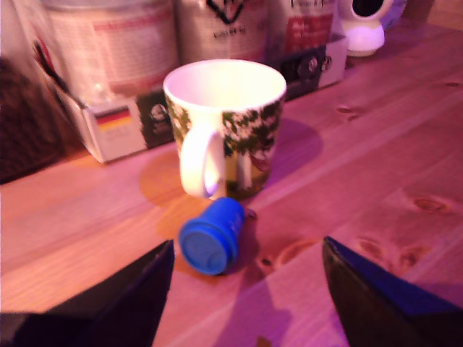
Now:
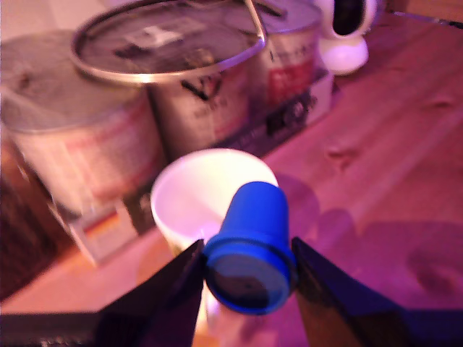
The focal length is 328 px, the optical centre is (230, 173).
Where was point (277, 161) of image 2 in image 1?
[287, 109]
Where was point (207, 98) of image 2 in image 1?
[228, 22]
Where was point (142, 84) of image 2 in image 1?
out of view
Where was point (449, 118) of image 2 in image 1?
[459, 94]
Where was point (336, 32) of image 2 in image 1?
[355, 12]
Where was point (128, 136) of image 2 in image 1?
[150, 34]
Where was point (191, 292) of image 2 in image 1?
on the gripper
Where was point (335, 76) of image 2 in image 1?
[350, 56]
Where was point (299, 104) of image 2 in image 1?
[314, 59]
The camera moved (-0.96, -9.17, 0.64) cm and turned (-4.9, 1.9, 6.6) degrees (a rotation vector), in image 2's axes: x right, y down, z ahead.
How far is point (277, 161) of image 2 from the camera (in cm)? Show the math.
In image 1: (287, 109)
Lens distortion: small
With the camera's turn undone = (287, 109) rotated by (4.9, -1.9, -6.6) degrees = (267, 74)
Parallax in y = 74 - 161 = -87 px
Pixels from centre = 74 - 173 = -99 px
Depth = (focal length * move down - pixels from centre * move ahead) / parallax = (328 * (-9.17) - (-99) * 0.64) / (-87) = (-3007.76 - (-63.36)) / (-87) = -2944.4 / (-87) = 33.8 cm
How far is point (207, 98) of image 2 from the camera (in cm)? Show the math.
In image 1: (228, 22)
Lens distortion: small
With the camera's turn undone = (228, 22) rotated by (4.9, -1.9, -6.6) degrees = (197, -12)
Parallax in y = -12 - 98 = -110 px
Pixels from centre = -12 - 173 = -185 px
Depth = (focal length * move down - pixels from centre * move ahead) / parallax = (328 * (-9.17) - (-185) * 0.64) / (-110) = (-3007.76 - (-118.4)) / (-110) = -2889.36 / (-110) = 26.3 cm
